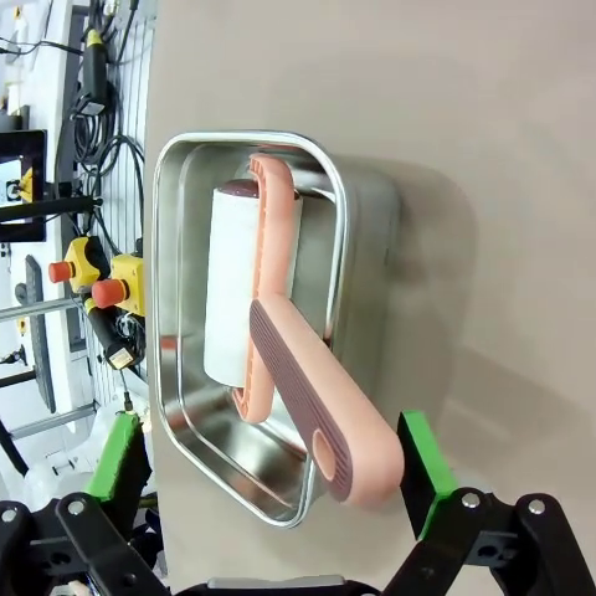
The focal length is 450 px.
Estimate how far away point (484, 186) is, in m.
0.165
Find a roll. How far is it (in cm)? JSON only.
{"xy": [236, 205], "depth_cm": 20.3}
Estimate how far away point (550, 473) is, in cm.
16.1
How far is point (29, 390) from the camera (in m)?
1.717
